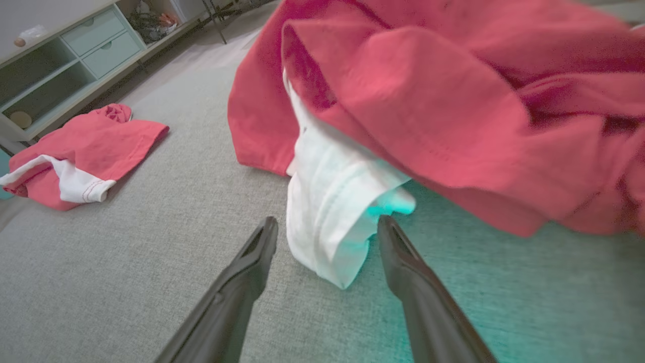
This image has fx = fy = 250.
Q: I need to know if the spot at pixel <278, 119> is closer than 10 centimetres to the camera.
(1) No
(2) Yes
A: 1
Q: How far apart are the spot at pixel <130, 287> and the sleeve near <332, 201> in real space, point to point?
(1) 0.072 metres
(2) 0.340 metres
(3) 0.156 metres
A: 3
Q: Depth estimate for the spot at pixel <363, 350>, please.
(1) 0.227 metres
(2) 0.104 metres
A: 2
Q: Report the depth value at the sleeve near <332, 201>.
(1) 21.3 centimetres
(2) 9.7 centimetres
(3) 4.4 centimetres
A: 2
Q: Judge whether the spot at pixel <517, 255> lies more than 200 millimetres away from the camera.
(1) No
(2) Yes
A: 1
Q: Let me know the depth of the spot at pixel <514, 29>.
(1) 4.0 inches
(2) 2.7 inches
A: 1
